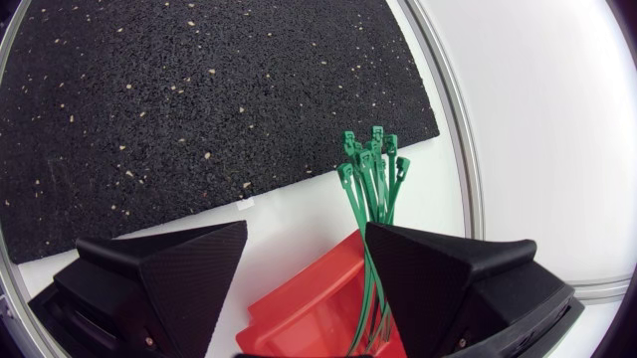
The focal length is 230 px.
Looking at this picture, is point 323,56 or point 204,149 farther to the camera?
point 323,56

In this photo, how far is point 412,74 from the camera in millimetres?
305

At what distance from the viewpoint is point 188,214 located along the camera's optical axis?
0.147 m

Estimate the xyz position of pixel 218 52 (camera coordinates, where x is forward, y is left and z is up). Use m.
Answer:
(0.168, 0.079, 0.101)

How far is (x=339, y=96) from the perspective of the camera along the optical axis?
0.743 feet

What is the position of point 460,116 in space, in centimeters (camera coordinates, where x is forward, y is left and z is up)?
(35.1, -28.5, 9.6)

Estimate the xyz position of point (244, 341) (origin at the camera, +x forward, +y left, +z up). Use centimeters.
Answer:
(10.4, 4.0, -10.7)

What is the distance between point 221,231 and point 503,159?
48.1 cm

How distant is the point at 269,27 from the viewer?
194 mm

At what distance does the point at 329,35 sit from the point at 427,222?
293 millimetres

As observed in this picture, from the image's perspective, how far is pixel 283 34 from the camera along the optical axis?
20.1 cm

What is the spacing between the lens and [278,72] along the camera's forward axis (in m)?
0.194

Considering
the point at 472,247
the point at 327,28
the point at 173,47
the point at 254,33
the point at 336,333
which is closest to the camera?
the point at 472,247

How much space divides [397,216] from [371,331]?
147 millimetres

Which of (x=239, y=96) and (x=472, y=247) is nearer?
(x=472, y=247)

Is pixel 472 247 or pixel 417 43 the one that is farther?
pixel 417 43

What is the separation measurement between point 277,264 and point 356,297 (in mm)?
111

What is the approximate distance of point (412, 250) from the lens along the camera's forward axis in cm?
6.6

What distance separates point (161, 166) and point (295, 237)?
129 mm

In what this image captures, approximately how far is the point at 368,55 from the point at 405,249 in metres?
0.260

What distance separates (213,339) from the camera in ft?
0.487

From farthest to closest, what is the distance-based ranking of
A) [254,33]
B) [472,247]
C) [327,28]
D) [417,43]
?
[417,43] → [327,28] → [254,33] → [472,247]

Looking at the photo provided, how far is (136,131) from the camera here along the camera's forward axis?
0.132m
